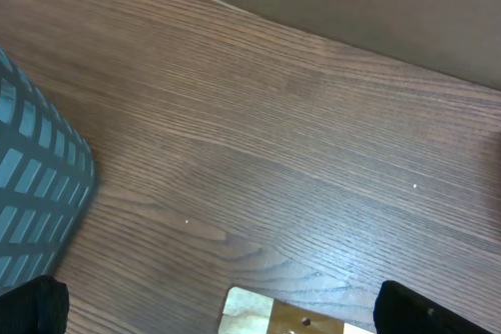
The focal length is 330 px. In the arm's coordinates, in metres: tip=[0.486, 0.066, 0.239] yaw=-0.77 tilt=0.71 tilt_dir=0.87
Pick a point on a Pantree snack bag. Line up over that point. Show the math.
Pantree snack bag: pixel (270, 330)
Where the gripper would land: (229, 272)
Gap right in the image ≈ 0.039 m
Gap up in the image ≈ -0.050 m
Image right, in the arm's axes = (cos(yaw), sin(yaw)) = (cos(-0.77), sin(-0.77)) = (0.718, -0.696)
Image up, in the arm's axes = (-sin(yaw), cos(yaw)) = (0.696, 0.718)
Move = gap right · image right + gap up · image up = 0.039 · (0.718, -0.696) + (-0.050) · (0.696, 0.718) = (-0.007, -0.063) m
Goal = tip + move = (0.486, 0.066) + (-0.007, -0.063) = (0.479, 0.003) m
Length of the move = √((-0.007)² + (-0.063)²) = 0.063 m
Already lined up (within 0.02 m)? 0.063 ≥ 0.02, so no
